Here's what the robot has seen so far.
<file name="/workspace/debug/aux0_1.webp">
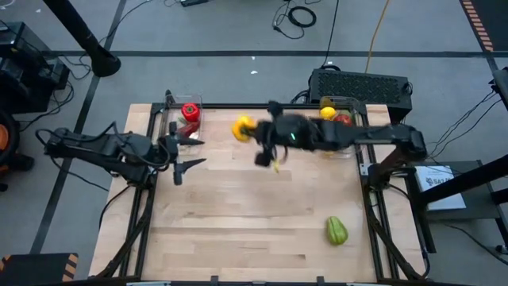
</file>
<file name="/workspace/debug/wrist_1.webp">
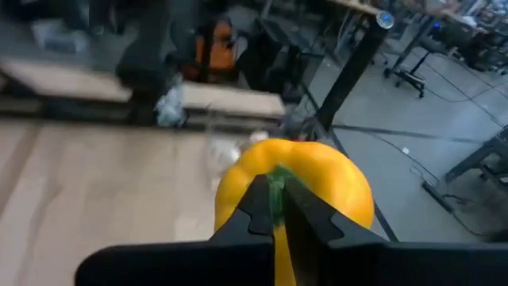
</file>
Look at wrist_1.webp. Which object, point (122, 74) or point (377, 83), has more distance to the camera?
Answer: point (377, 83)
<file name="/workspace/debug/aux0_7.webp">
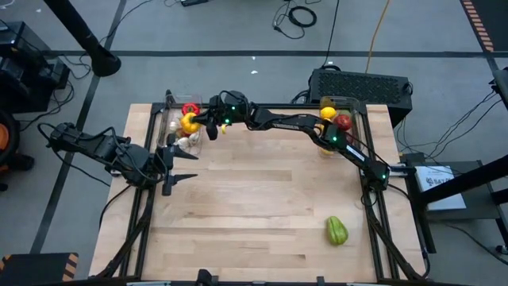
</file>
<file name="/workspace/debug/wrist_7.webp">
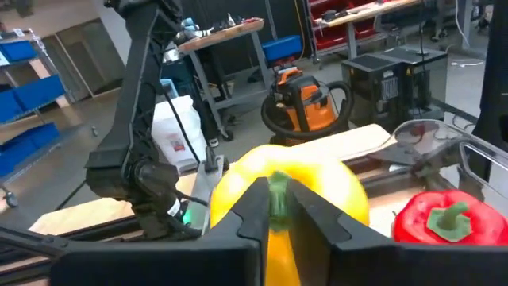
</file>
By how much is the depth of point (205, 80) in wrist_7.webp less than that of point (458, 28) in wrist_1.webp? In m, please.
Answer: 1.15 meters
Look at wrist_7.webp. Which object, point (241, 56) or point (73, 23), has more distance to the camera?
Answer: point (73, 23)
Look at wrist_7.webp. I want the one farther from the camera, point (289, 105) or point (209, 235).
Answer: point (289, 105)
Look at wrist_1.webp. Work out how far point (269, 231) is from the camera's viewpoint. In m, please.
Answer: 0.06 meters
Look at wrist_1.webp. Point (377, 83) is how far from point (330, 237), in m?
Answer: 3.94 meters
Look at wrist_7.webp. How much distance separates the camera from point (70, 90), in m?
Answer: 4.70 meters
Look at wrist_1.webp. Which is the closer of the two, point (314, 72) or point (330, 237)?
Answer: point (330, 237)
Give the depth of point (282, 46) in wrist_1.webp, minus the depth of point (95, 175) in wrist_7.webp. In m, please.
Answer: 1.71 meters
